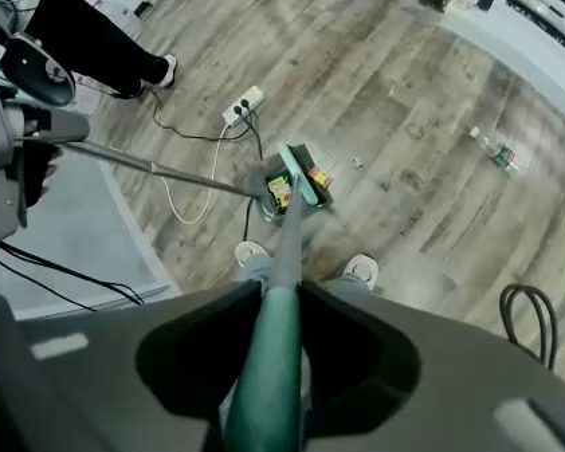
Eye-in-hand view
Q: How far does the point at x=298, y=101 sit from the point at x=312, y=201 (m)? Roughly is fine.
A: 0.43m.
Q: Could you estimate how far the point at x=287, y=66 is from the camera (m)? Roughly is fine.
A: 0.72m.
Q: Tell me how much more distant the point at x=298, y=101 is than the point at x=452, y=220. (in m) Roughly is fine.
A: 0.15m.
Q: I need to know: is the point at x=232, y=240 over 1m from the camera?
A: No.
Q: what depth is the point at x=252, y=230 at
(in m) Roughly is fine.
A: 0.81m.
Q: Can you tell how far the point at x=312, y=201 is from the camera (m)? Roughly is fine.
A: 0.64m.
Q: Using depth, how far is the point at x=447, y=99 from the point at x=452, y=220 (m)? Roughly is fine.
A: 0.44m.
